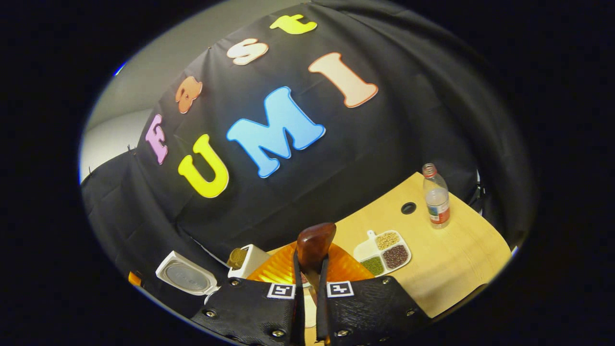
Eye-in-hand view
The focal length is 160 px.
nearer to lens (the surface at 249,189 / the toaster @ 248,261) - the toaster @ 248,261
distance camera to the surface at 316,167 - 23.5 inches
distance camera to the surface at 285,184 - 24.7 inches
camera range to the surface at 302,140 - 22.4 inches
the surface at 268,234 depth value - 28.0 inches
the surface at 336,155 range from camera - 22.7 inches
